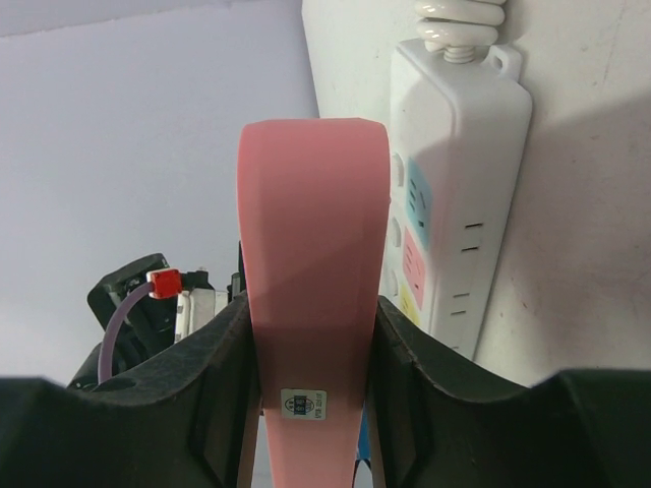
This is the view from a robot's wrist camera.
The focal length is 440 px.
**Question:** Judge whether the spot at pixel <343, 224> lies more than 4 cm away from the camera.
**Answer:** yes

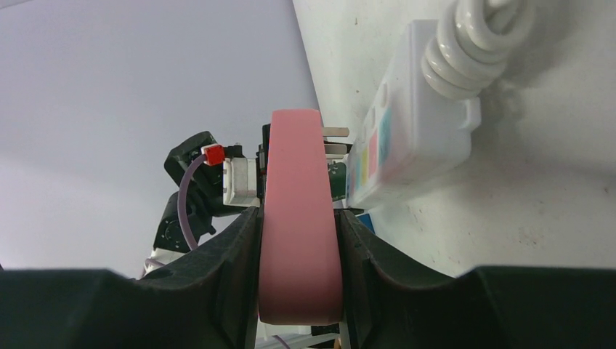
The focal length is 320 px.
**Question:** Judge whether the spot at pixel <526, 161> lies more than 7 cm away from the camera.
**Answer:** yes

